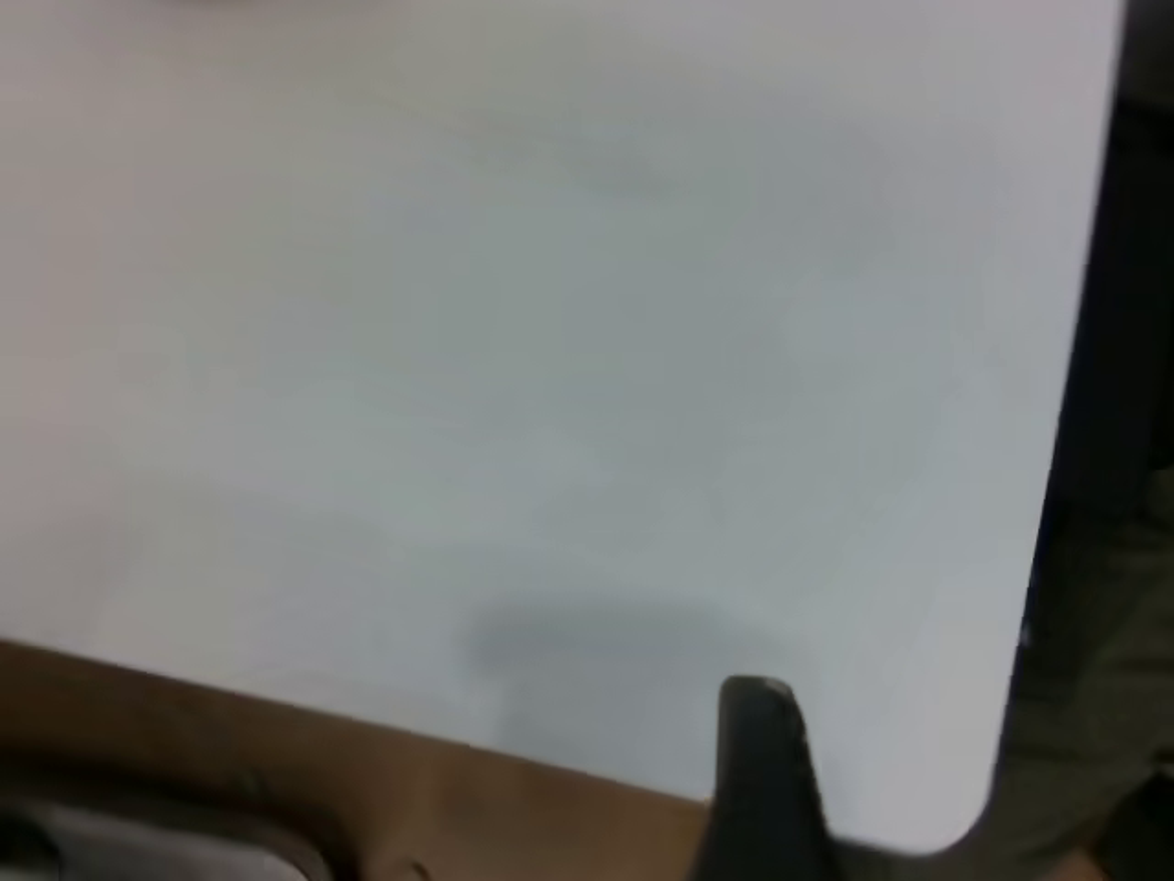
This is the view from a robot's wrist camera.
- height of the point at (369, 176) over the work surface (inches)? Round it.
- roughly 0 in
